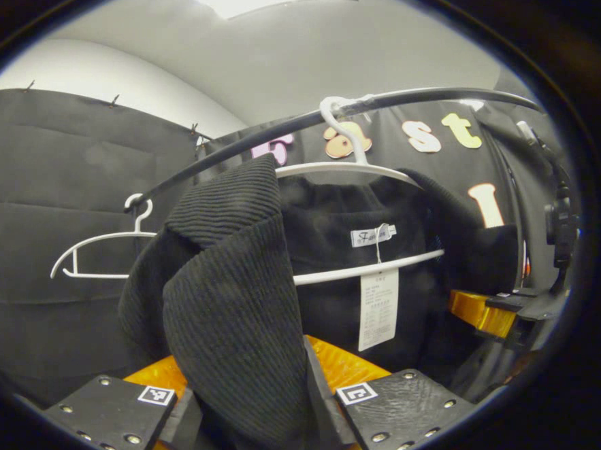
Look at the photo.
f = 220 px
> The black knit garment seen at (227, 310) is how far from the camera?
3 inches
> What's the depth to the white paper tag seen at (378, 307)?
8 inches
> How far does the camera sit from the black rail seen at (254, 141)?
10 inches
> How far is pixel (70, 241) from me, looking through this camera?
19 inches
> What's the extra depth of pixel (208, 173) beyond pixel (93, 352)?
33 inches
